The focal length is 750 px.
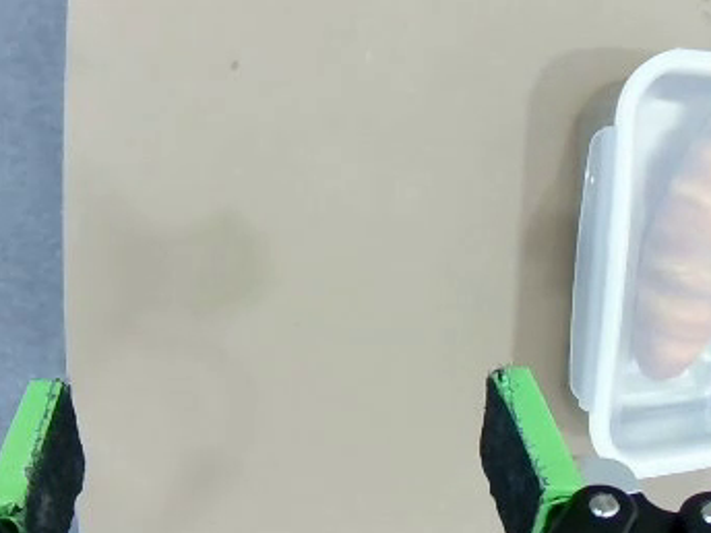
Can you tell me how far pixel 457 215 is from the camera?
34.7 cm

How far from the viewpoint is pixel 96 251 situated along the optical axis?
0.323 m

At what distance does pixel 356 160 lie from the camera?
334 millimetres

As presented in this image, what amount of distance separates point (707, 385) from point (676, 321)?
46 millimetres

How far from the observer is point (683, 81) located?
13.79 inches

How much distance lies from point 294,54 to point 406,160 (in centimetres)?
6.9

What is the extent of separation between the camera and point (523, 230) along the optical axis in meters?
0.353

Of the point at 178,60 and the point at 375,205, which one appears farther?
the point at 375,205

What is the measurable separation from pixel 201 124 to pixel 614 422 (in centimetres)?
25.6

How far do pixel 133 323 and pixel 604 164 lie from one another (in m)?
0.227

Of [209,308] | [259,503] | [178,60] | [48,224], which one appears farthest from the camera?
[48,224]

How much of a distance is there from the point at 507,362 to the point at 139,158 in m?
0.201

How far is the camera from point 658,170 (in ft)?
1.177

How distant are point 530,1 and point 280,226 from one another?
0.158 meters

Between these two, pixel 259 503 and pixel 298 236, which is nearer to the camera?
pixel 298 236

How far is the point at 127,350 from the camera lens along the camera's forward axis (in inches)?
13.15

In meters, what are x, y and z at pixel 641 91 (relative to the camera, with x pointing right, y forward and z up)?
(0.129, 0.313, 0.076)

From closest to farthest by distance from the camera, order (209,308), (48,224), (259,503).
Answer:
(209,308) → (259,503) → (48,224)

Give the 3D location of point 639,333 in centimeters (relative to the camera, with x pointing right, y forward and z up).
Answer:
(14.7, 37.0, -3.7)

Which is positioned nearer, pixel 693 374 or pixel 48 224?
pixel 693 374

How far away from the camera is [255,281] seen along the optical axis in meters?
0.338

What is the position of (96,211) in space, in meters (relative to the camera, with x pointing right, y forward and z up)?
(-0.115, 0.320, 0.023)

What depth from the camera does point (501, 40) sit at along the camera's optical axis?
33.4 centimetres
